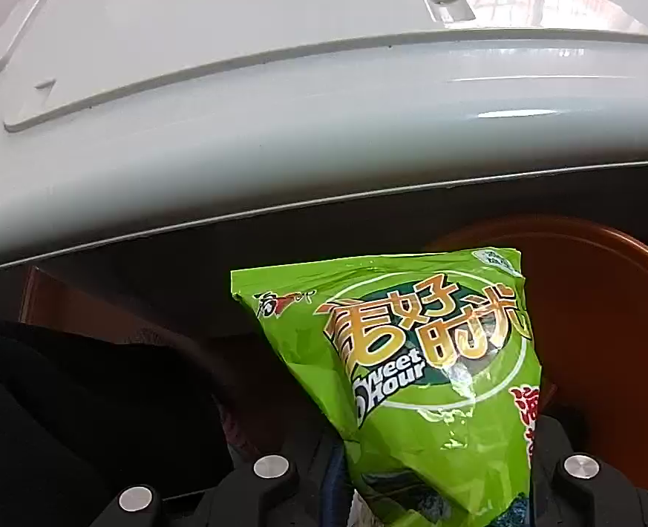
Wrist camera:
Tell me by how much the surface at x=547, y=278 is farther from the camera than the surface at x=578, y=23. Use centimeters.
7.6

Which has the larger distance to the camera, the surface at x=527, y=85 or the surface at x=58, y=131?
surface at x=58, y=131

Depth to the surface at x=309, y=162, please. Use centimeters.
16.4

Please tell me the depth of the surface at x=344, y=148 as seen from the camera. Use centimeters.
16.3

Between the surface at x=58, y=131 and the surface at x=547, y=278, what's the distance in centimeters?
29.2

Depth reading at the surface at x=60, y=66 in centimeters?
21.9

